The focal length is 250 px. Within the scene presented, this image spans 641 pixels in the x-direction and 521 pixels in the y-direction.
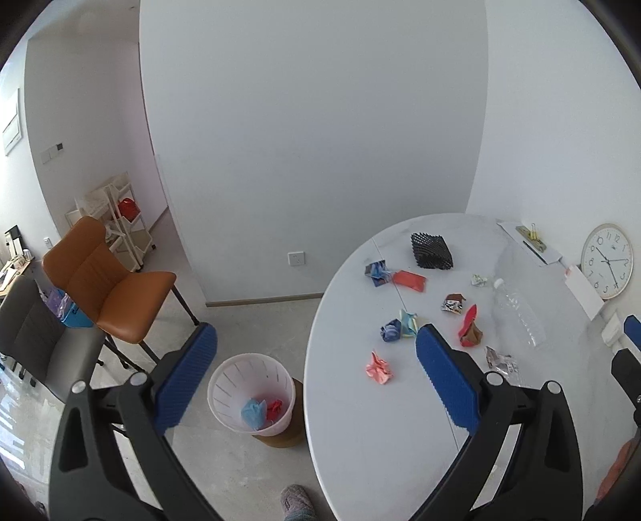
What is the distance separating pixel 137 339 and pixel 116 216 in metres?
1.319

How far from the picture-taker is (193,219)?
1.142 metres

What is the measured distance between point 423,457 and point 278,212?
44.29 inches

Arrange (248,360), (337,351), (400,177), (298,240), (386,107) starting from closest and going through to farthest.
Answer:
(337,351) → (248,360) → (386,107) → (400,177) → (298,240)

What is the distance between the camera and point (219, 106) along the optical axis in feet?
2.714

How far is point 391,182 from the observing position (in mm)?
1149

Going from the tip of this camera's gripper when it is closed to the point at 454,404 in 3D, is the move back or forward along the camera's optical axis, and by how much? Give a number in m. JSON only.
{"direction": "back", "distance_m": 0.062}

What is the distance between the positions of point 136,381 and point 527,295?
0.834 metres

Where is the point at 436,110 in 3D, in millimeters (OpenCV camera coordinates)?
(575, -720, 918)

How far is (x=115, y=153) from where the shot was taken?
1584 millimetres

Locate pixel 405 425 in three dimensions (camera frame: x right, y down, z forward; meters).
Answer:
(0.153, 0.280, 0.331)

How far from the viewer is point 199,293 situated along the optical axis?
5.333ft

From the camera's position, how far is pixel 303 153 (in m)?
1.017

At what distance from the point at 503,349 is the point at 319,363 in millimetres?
423

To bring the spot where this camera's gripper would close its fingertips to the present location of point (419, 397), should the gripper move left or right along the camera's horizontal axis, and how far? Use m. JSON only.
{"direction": "right", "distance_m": 0.187}

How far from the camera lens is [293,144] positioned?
98.5cm

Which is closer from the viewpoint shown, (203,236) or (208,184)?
(208,184)

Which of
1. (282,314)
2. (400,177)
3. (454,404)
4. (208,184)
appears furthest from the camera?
(282,314)

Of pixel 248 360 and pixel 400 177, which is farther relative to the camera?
pixel 400 177

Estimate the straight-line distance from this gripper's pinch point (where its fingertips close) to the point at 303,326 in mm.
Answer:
1338

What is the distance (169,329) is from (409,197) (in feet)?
5.456

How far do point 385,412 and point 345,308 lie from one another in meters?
0.251

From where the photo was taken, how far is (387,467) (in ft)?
0.907

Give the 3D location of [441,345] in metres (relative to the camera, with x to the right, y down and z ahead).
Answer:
(0.051, 0.035, 0.088)

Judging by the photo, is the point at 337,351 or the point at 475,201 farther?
the point at 475,201

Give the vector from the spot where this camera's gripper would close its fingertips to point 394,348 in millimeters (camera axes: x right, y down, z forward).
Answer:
(159, 141, 329)

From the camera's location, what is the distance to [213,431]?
902mm
